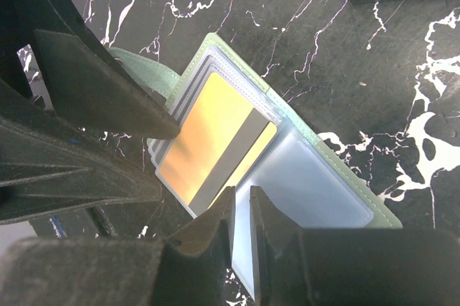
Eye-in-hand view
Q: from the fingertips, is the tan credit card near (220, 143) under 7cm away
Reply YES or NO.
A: YES
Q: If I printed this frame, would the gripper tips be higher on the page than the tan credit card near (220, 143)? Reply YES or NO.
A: NO
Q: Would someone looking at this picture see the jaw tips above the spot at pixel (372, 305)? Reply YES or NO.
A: YES
